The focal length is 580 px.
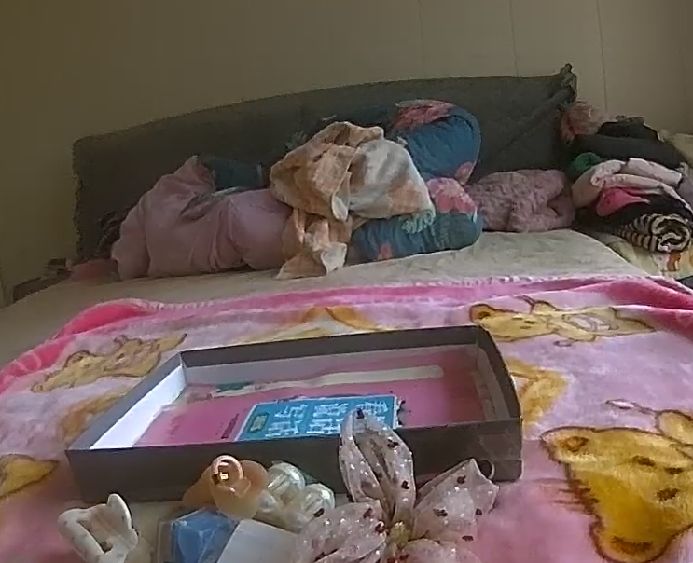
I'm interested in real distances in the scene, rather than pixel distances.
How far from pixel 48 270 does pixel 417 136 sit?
208.9 centimetres

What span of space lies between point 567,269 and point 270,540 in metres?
0.96

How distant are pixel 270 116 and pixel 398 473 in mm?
2217

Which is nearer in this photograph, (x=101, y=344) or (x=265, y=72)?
(x=101, y=344)

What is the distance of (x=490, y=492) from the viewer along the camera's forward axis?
0.880 feet

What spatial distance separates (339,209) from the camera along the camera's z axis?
1404 millimetres

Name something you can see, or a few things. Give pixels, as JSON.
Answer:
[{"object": "dotted lace bow", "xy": [391, 537]}]

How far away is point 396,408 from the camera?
17.38 inches

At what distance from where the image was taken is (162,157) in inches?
93.30

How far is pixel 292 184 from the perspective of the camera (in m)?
1.48

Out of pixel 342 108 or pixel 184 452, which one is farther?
pixel 342 108

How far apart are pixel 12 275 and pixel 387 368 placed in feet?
9.64

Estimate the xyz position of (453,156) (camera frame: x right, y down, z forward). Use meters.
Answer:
(0.290, -0.361, 1.582)

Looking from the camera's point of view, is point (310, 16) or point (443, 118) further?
point (310, 16)

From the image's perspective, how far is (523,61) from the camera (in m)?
2.27

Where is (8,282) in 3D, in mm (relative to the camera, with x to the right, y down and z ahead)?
(-1876, -97, 2799)

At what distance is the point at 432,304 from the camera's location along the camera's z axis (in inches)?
31.93

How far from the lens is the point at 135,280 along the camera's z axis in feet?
5.72
